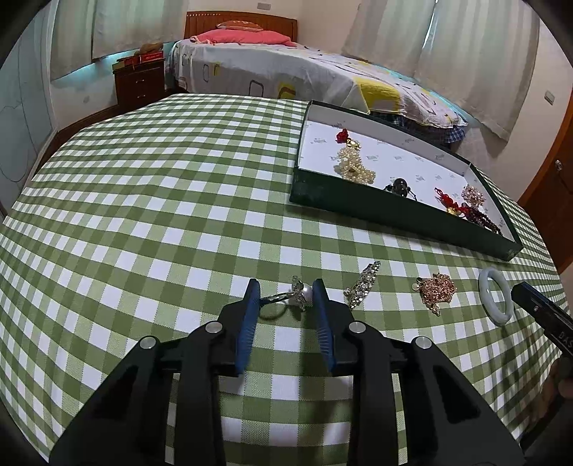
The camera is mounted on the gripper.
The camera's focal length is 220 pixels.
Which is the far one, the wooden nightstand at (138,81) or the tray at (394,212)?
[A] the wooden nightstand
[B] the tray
[A]
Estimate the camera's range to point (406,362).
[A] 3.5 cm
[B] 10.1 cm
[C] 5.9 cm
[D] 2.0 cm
[C]
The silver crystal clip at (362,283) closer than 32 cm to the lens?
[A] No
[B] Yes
[B]
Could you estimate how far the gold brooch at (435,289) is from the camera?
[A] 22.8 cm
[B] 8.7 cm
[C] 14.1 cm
[C]
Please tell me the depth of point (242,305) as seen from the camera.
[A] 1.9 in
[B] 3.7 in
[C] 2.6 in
[B]
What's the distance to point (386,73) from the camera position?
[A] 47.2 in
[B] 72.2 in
[A]
